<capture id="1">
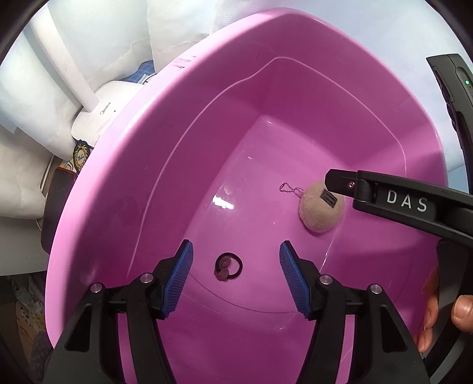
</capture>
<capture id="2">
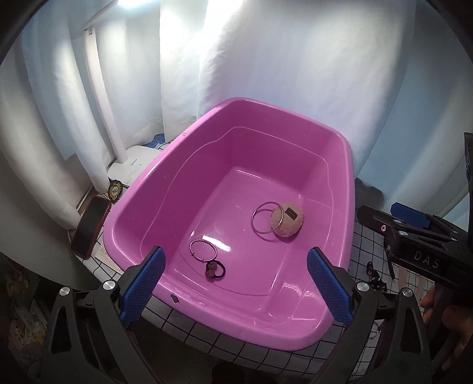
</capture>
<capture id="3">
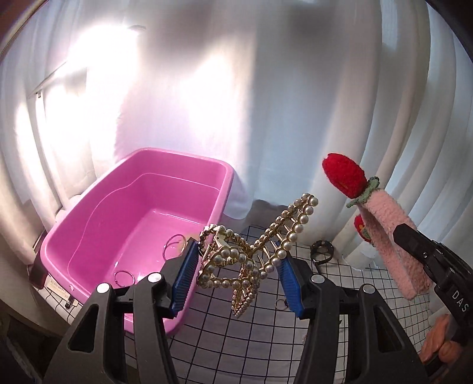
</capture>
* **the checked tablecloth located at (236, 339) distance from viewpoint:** 11 in.
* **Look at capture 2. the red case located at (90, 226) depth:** 13 in.
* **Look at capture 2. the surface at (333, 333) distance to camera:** 10 in.
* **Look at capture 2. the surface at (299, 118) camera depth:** 12 in.
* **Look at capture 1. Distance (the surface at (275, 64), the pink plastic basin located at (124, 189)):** 8 in.
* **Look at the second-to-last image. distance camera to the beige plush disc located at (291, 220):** 13 in.
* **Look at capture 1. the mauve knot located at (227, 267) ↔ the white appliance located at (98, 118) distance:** 13 in.
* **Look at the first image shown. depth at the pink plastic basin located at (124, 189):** 3 in.
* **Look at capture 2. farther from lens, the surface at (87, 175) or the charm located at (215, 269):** The surface at (87, 175).
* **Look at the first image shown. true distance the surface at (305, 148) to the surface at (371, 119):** 5 in.
